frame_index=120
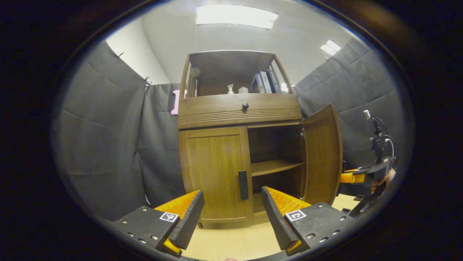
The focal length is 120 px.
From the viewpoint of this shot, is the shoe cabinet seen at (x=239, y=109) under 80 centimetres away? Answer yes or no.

Yes.

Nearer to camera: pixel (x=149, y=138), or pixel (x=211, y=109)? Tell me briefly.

Should be pixel (x=211, y=109).

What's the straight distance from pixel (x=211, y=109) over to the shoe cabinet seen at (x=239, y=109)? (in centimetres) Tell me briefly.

approx 8.6 centimetres

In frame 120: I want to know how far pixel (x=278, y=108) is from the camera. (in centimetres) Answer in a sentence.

I'd estimate 33.3 centimetres.

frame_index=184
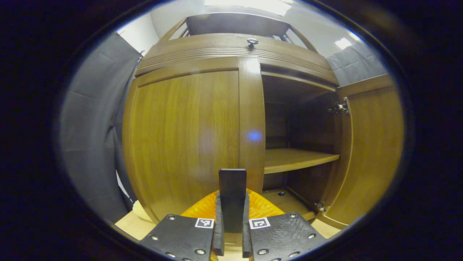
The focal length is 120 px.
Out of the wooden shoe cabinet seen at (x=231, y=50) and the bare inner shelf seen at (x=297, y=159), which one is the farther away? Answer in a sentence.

The bare inner shelf lies farther out.

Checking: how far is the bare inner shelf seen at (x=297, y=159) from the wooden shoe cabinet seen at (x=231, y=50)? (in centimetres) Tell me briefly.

33.7 centimetres or so.

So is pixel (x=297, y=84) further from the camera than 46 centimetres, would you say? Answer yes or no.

No.

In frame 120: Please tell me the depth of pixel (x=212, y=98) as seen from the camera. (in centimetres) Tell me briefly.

36.2 centimetres from the camera.

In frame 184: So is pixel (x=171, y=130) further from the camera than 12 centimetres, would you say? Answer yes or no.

Yes.

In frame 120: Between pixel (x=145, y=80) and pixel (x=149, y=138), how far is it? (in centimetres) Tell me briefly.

68.5 centimetres

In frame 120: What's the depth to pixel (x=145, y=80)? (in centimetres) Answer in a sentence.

That's 80.7 centimetres.

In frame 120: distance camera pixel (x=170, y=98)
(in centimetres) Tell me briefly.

Estimated at 85.0 centimetres.

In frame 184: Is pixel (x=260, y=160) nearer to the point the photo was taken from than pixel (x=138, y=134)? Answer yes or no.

Yes.

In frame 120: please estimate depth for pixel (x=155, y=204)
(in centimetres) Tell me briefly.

62.6 centimetres, roughly.

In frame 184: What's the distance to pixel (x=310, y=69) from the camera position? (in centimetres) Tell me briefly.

Depth: 20.7 centimetres.

